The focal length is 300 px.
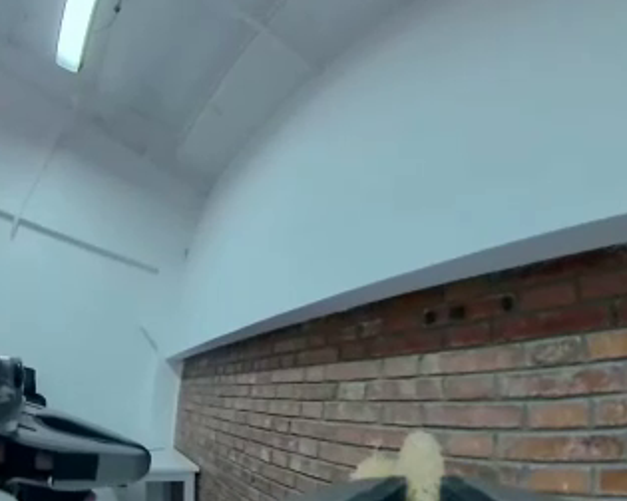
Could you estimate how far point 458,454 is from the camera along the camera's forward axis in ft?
1.460

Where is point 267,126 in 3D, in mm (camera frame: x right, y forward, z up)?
(-348, 2261, 878)

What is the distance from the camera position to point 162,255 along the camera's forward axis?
8.766 feet

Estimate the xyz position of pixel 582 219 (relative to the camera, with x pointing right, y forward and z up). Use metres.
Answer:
(0.386, 0.338, 0.071)

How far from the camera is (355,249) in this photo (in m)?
0.765

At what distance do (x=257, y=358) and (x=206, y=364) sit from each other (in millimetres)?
732

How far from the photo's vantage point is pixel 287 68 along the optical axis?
6.453 feet

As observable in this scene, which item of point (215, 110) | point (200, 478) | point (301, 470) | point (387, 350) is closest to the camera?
point (387, 350)

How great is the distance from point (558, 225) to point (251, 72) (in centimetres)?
217.7

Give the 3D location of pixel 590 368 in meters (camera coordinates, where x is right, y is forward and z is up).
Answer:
(0.443, 0.324, -0.178)

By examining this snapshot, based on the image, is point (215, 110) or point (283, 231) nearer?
point (283, 231)

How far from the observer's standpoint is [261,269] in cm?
120.8

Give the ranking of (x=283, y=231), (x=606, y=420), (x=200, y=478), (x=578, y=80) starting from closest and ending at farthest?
(x=606, y=420) < (x=578, y=80) < (x=283, y=231) < (x=200, y=478)

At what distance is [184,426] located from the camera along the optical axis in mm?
1882

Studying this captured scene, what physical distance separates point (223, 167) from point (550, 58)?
270.3 cm

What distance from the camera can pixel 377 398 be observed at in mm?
678

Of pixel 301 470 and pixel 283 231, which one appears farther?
pixel 283 231

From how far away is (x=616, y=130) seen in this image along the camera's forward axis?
34.3 centimetres

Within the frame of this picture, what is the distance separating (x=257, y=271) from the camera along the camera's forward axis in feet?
4.047

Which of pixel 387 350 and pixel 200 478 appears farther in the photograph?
pixel 200 478

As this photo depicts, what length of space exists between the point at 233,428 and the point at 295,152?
1.277 m

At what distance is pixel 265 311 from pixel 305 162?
2.090 feet

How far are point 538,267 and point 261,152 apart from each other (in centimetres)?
184.5
